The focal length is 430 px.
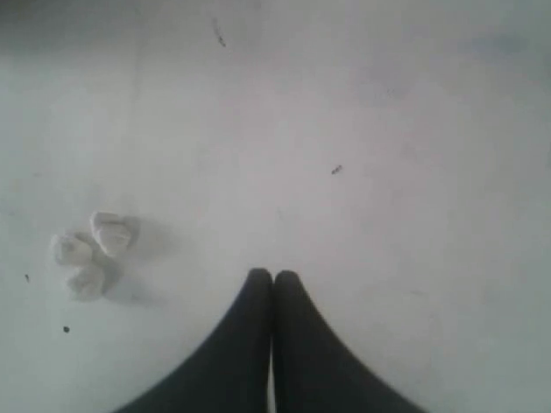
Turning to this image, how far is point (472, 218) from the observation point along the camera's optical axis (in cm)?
23.2

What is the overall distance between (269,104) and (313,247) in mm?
85

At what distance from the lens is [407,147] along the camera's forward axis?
23.4 cm

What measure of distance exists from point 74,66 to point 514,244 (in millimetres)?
270

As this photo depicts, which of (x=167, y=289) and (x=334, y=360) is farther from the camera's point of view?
(x=167, y=289)

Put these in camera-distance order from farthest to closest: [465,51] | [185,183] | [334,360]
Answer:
[185,183] > [465,51] > [334,360]

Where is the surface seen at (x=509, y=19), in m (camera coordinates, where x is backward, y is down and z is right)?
(-0.219, -0.096, 0.120)

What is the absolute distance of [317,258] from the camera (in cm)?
24.9

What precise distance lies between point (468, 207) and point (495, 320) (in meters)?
0.062

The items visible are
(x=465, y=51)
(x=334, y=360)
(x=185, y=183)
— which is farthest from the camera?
(x=185, y=183)

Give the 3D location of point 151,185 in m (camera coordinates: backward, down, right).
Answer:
(-0.260, -0.012, -0.074)

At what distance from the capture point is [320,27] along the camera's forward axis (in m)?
0.234

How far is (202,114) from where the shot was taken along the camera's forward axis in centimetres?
25.0

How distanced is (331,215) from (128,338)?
0.485ft

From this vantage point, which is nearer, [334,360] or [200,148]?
[334,360]

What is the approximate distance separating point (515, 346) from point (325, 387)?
0.693ft

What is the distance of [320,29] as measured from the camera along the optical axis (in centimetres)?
23.5

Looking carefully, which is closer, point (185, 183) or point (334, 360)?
point (334, 360)

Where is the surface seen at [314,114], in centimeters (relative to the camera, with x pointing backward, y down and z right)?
(-24.0, -5.2, 2.2)

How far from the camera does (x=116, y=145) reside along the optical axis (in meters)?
0.261

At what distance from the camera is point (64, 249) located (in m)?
0.268

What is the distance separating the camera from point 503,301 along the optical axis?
9.24 inches

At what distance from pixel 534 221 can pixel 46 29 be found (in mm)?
299
